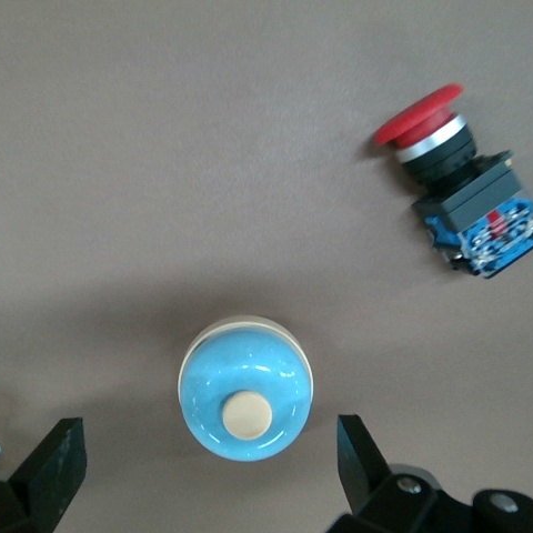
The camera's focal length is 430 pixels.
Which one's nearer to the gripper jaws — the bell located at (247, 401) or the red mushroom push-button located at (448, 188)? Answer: bell
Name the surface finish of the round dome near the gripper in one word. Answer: Glossy
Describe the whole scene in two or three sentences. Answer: A plain grey surface is seen from above, with two objects resting on it. Near the lower middle is a round blue dome with a cream centre and rim, and at the upper right a red mushroom-shaped push-button with a dark and blue body lies on its side. Black gripper parts show at the bottom corners.
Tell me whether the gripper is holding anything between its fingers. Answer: No, it's empty.
